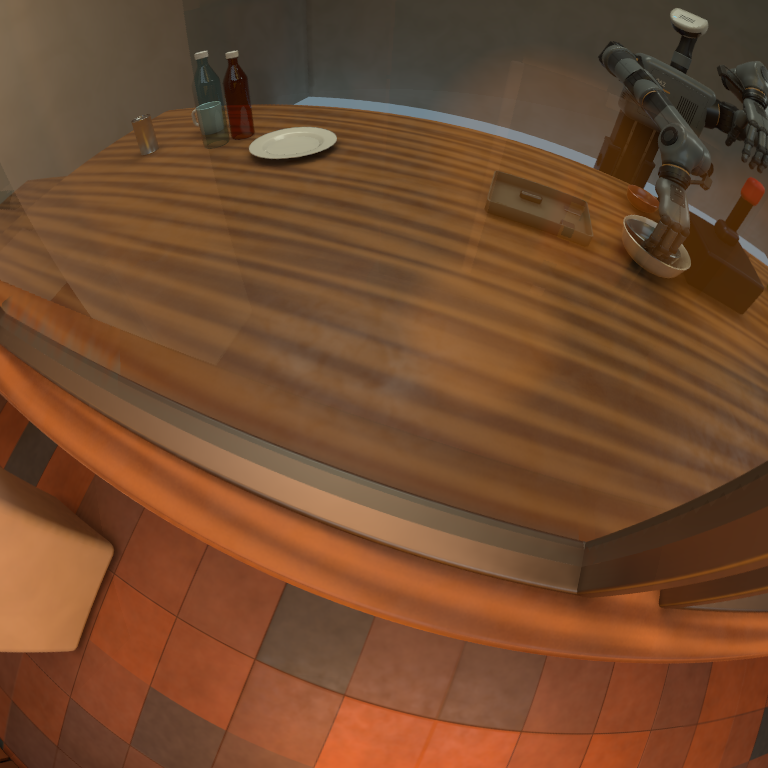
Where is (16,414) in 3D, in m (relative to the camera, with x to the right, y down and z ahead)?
(-1.992, 0.165, 1.336)

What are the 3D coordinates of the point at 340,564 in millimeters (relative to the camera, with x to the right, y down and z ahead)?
(-42, 174, 332)

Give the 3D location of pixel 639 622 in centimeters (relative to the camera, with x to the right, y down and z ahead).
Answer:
(28.8, 26.9, 29.4)

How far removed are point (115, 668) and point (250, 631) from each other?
61.4 cm

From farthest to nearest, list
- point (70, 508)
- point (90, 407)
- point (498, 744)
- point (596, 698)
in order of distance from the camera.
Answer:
point (70, 508), point (596, 698), point (498, 744), point (90, 407)

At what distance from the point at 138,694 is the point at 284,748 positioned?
1.854ft

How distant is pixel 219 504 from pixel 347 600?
0.536ft

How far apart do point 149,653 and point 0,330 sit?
46.09 inches

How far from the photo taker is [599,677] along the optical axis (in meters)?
0.93

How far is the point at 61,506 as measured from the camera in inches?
41.43

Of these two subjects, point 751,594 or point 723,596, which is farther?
point 723,596

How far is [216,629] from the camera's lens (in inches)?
39.63

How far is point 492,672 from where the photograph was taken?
3.207ft

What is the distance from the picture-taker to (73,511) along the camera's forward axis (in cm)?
114.6

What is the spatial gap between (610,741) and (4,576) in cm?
211.0

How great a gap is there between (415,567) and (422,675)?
40.04 inches

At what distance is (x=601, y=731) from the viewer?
803 mm

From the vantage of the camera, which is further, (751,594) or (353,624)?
(353,624)

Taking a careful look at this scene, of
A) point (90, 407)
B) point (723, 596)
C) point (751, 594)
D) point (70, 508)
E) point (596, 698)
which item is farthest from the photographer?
point (70, 508)

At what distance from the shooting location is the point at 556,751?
781mm

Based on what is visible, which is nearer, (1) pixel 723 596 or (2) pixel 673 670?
(1) pixel 723 596

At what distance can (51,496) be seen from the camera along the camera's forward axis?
3.533 feet

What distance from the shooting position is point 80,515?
1.14 m
